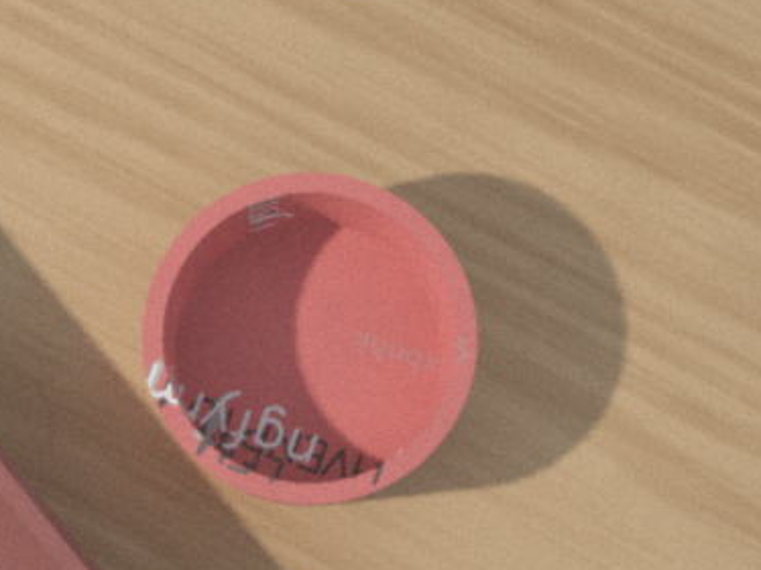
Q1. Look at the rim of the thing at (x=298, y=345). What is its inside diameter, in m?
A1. Approximately 0.053 m

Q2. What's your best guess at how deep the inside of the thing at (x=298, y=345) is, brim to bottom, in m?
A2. Approximately 0.020 m

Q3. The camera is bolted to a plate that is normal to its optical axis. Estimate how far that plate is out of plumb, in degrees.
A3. Approximately 78°

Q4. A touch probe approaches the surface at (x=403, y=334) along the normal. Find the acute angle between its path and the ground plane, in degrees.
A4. Approximately 90°

